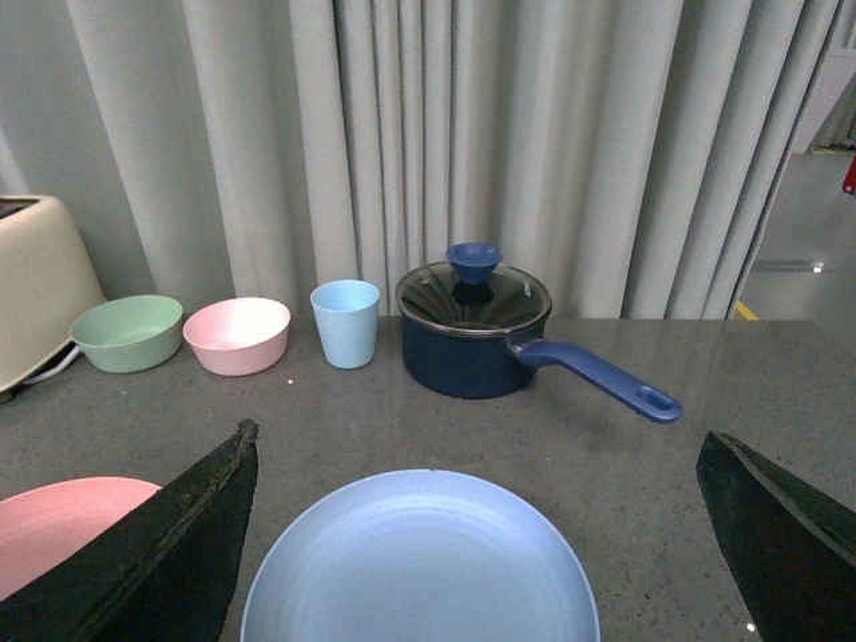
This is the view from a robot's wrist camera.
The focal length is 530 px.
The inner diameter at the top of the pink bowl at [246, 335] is 4.4 inches.
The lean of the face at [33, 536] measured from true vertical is 65°.
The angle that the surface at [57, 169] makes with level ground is 87°.
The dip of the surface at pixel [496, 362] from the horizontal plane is 83°.
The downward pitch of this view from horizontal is 28°.
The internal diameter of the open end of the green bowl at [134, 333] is 4.2 inches.
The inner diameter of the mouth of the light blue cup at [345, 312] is 3.3 inches.
